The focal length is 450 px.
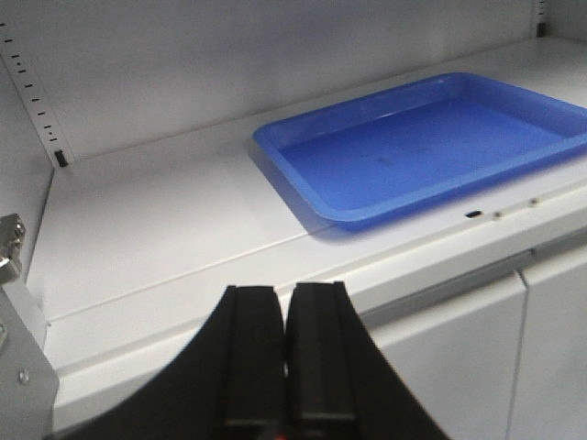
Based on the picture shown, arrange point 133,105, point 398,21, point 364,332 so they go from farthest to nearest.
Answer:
point 398,21 → point 133,105 → point 364,332

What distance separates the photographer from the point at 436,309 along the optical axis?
0.400 meters

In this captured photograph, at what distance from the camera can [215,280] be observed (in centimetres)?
38.2

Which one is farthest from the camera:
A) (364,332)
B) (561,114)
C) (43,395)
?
(561,114)

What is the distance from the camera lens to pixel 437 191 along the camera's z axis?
0.394 meters

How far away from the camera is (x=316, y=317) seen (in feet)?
0.324

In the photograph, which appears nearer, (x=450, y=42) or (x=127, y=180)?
(x=127, y=180)

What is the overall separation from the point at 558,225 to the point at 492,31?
1.747 feet

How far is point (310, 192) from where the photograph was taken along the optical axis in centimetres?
42.7

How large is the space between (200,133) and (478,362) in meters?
0.475

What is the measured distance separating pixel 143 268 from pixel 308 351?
354mm

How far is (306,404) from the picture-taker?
0.073 metres

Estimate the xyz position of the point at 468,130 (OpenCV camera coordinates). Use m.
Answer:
(0.218, -0.083, 0.544)

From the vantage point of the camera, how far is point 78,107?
636 mm

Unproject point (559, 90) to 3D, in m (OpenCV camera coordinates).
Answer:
(0.368, -0.148, 0.615)

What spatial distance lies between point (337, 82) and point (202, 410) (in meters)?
0.725

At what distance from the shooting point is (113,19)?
60.3 centimetres

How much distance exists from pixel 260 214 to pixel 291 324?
36.4 centimetres

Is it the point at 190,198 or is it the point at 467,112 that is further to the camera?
the point at 467,112

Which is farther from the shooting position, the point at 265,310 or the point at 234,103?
the point at 234,103

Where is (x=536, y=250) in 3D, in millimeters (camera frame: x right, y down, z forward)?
(220, 45, 401)

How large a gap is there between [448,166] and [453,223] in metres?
0.106

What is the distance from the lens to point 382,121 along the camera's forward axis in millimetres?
606
